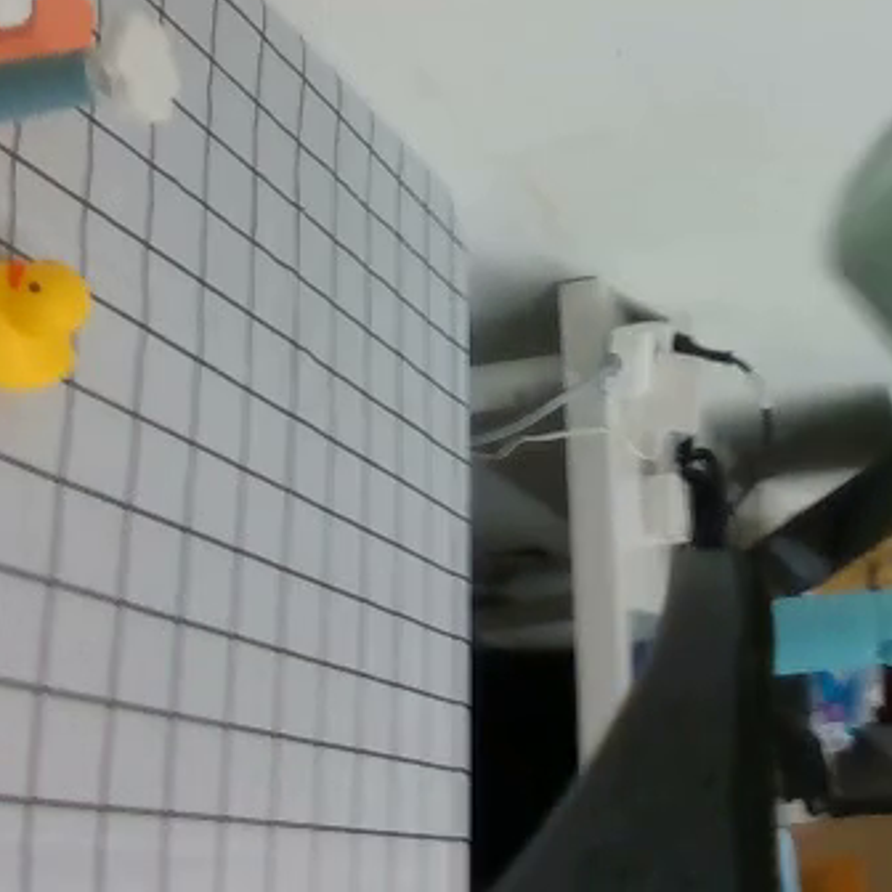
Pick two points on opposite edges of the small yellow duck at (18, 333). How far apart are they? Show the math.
Actual size ≈ 4.4 cm
Endpoints: (18, 261), (18, 388)
Size in the image = 388 − 261 = 127 px
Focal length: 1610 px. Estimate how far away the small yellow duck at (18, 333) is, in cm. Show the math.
Distance from the camera = focal length × actual size ÷ size in the image = 1610 × 4.4 ÷ 127 = 55.8 cm
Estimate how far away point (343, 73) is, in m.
0.924
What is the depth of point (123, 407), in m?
0.639
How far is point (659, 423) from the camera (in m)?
1.281
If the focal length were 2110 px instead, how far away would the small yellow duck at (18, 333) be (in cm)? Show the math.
Distance from the camera = focal length × actual size ÷ size in the image = 2110 × 4.4 ÷ 127 = 73.1 cm
